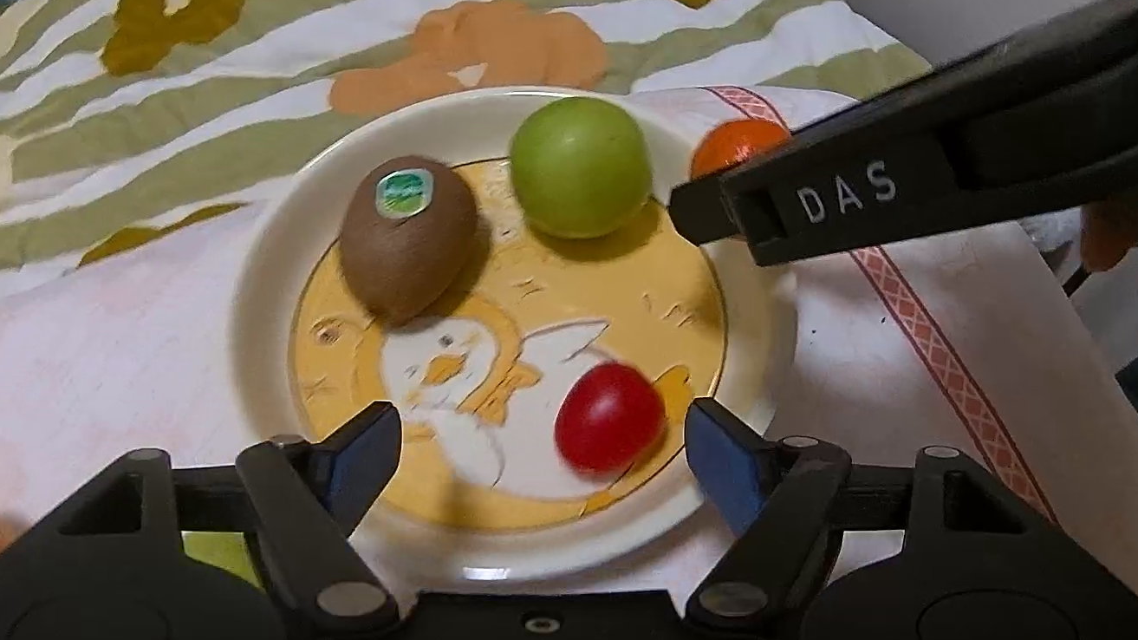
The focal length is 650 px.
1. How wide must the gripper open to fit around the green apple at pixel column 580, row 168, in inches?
Something like 2.1 in.
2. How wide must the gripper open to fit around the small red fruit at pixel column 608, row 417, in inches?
Something like 1.4 in.
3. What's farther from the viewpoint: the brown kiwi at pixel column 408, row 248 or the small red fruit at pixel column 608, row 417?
The brown kiwi sits farther back.
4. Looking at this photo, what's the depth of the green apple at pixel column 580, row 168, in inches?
Maybe 8.9 in.
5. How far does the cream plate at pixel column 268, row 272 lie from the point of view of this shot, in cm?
Depth: 23.2 cm.
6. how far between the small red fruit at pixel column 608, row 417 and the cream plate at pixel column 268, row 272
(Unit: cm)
Around 13.8 cm, point to point.
